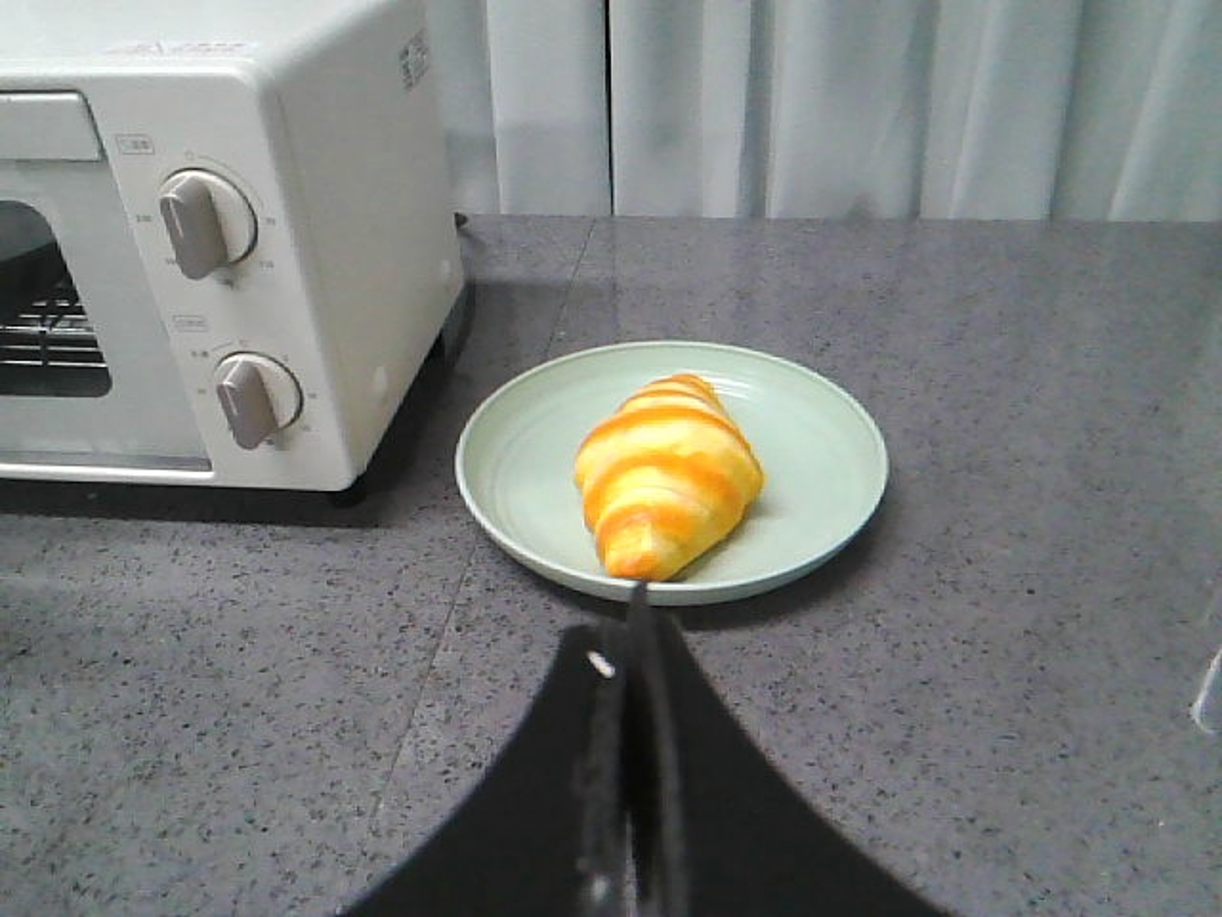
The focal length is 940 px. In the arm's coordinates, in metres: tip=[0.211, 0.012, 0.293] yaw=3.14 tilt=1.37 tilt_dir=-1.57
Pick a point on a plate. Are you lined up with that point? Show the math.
Plate: at (821, 459)
Spot straight below the gripper: below the image
Offset right in the image ≈ 0.091 m
Offset up in the image ≈ 0.291 m
Image right, in the arm's axes = (cos(yaw), sin(yaw)) = (cos(3.14), sin(3.14)) = (-1.000, 0.002)
Image up, in the arm's axes = (-sin(yaw), cos(yaw)) = (-0.002, -1.000)
Move = offset right * image right + offset up * image up = 0.091 * (-1.000, 0.002) + 0.291 * (-0.002, -1.000) = (-0.092, -0.291) m
Target = tip + move = (0.211, 0.012) + (-0.092, -0.291) = (0.119, -0.279) m
Distance to move = sqrt((-0.092)^2 + (-0.291)^2) = 0.305 m
Lined up (within 0.02 m)? 0.305 >= 0.02, so no
